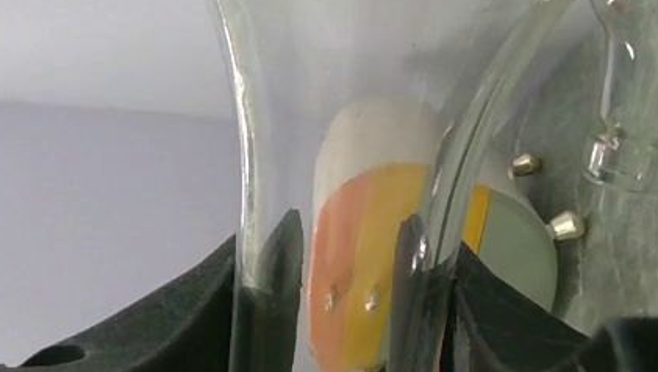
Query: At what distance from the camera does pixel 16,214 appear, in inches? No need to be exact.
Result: About 33 in.
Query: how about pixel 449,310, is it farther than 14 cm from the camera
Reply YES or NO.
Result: NO
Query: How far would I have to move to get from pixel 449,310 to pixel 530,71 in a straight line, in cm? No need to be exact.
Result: About 62 cm.
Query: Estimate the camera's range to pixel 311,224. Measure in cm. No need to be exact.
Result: The camera is 10 cm from pixel 311,224.
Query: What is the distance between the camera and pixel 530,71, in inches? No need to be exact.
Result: Depth: 27 in.
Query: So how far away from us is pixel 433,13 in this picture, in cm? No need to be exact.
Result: Roughly 9 cm.
